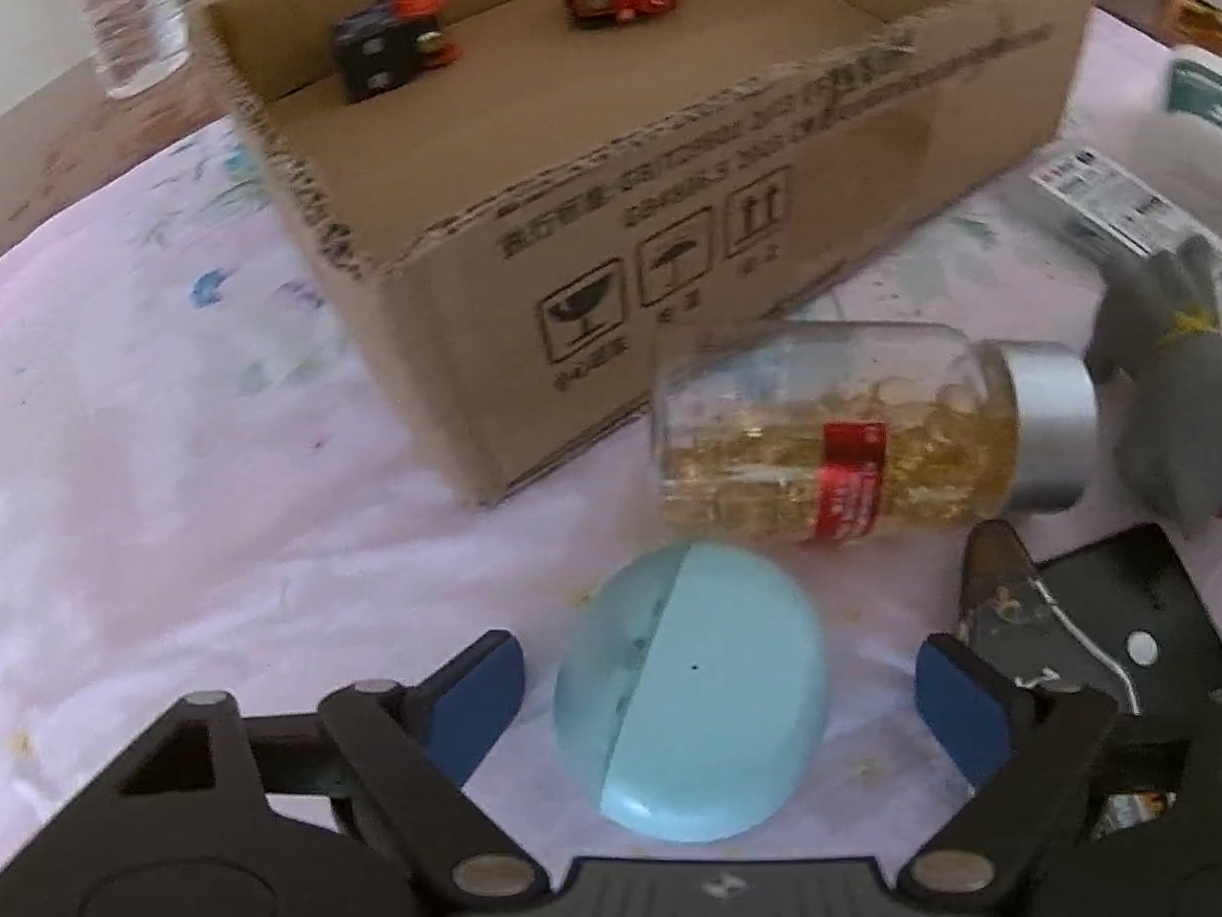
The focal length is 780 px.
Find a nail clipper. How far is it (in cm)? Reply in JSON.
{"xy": [1015, 605], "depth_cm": 14.8}
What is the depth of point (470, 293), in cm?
12.7
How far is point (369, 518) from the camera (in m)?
0.17
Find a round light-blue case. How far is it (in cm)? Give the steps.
Location: (691, 706)
Edges: (558, 663), (826, 721)
Size in pixels = √((826 - 558)² + (721 - 663)²) = 274 px
Actual size ≈ 5.0 cm
Depth = focal length × actual size / size in pixels = 780 × 5.0 / 274 = 14.2 cm
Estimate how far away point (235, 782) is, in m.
0.07
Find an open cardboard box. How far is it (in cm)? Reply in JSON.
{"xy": [733, 228], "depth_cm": 16.7}
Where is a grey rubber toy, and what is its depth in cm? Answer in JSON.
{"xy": [1202, 405], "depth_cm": 15.1}
